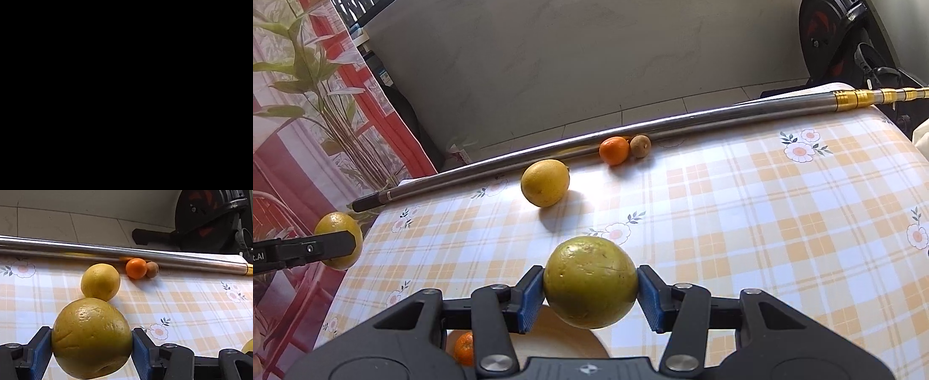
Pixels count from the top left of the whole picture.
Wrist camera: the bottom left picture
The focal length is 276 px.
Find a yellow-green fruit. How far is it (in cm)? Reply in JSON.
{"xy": [92, 338], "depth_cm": 12.8}
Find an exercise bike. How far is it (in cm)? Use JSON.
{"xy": [217, 207], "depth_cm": 122.7}
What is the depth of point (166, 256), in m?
0.521
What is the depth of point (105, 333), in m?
0.129
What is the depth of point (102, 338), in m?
0.128
